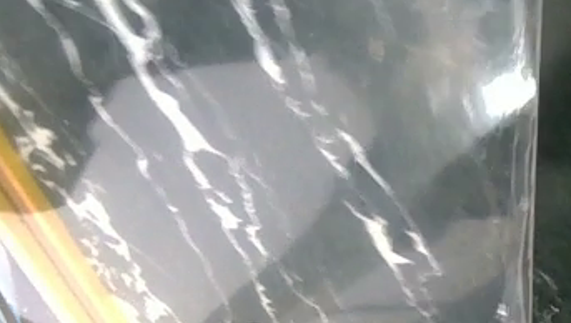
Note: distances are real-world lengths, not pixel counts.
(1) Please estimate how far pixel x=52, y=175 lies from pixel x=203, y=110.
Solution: 0.13 metres
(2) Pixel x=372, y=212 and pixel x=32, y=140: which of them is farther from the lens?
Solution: pixel x=32, y=140
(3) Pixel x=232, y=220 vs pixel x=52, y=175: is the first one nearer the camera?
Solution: yes
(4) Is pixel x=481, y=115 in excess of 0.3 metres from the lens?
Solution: no
